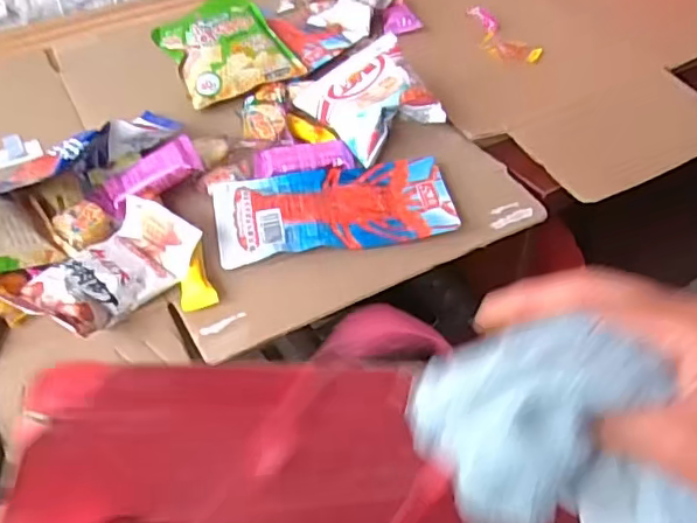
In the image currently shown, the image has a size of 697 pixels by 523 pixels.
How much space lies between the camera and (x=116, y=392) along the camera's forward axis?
23.2 cm

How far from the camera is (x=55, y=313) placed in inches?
18.35

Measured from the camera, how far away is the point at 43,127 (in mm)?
687

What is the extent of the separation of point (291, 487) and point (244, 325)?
8.70 inches

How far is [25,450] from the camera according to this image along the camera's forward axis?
21.7 centimetres

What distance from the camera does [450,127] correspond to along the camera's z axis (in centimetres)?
64.5

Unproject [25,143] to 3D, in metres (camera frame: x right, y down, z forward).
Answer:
(-0.322, -0.118, 0.660)

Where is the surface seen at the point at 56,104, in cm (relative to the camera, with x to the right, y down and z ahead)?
(-31.6, -17.0, 71.8)

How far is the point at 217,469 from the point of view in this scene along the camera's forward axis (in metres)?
0.272

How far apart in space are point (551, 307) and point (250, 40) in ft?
1.752

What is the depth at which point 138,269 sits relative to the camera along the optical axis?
507mm

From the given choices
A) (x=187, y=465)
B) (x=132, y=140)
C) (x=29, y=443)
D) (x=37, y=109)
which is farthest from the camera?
(x=37, y=109)

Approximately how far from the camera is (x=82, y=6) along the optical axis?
0.870 metres

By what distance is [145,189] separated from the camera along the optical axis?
566 millimetres

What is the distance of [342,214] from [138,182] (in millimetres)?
177

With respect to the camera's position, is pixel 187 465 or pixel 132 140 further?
pixel 132 140

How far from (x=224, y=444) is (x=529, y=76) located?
61.5 cm

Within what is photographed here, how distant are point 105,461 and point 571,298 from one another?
0.202 m

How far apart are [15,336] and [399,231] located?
0.307m

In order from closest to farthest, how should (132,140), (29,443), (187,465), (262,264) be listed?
(29,443), (187,465), (262,264), (132,140)

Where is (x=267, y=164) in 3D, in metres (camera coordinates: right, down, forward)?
(-0.074, -0.089, 0.606)

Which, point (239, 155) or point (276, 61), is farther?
point (276, 61)

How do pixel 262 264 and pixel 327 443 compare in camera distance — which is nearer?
pixel 327 443
